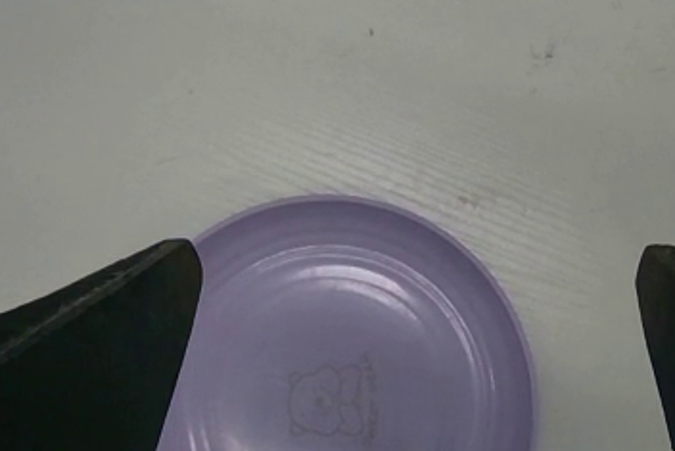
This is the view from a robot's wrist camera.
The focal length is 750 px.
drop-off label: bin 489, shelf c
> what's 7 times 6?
7 times 6 is 42.
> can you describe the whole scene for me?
a shiny purple dish with a faint cartoon bear drawing on it sits on a pale, slightly marked surface. two dark gripper fingers come in from the left and right edges, and the dish runs off the bottom of the view.
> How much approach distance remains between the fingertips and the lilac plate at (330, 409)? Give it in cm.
5.8
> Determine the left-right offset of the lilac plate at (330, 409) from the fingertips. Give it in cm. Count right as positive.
-5.0
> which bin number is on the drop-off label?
the label says bin 489.
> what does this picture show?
it shows a round purple dish on a whitish surface, with dark gripper fingers on either side.
